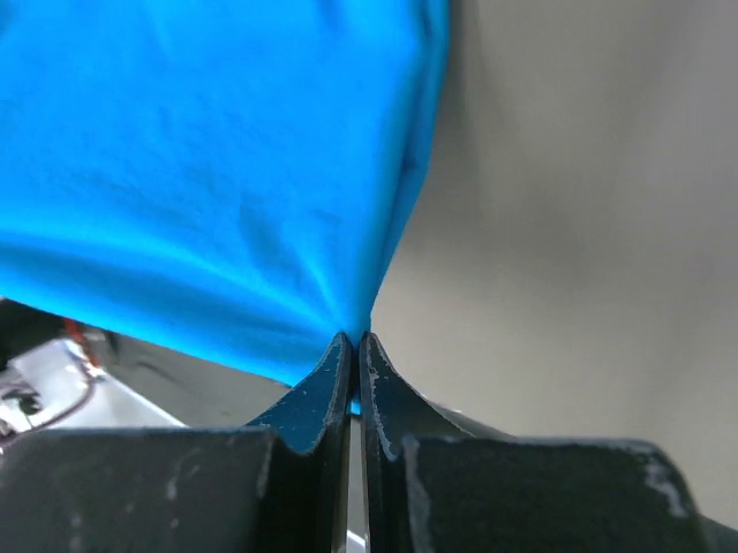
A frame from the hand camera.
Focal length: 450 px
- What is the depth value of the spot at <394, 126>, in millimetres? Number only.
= 154
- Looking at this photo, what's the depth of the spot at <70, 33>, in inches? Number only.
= 8.0
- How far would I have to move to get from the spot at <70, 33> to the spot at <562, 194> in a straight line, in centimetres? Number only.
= 22.5
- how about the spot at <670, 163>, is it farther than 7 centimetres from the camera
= Yes.
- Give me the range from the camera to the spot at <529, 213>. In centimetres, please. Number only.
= 17.0
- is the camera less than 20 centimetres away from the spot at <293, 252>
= Yes.
